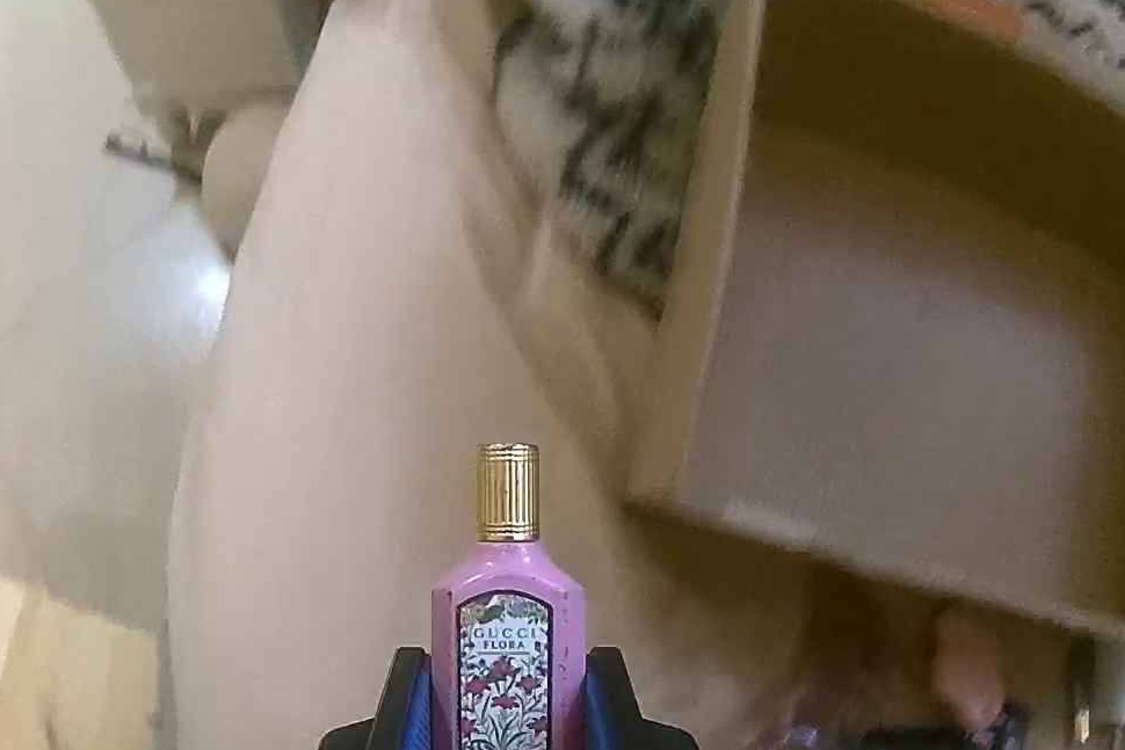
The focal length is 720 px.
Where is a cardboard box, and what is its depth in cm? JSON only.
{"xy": [980, 332], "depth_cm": 27.3}
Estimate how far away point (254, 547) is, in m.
0.262
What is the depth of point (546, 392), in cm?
28.2
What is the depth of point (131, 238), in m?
0.891
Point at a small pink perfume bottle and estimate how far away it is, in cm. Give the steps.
Position in the image: (503, 614)
Opposite edges: (433, 627), (583, 627)
Apparent span = 583 - 433 = 150 px
Real span ~ 2.4 cm
Distance = focal length * real span / apparent span = 720 * 2.4 / 150 = 11.5 cm
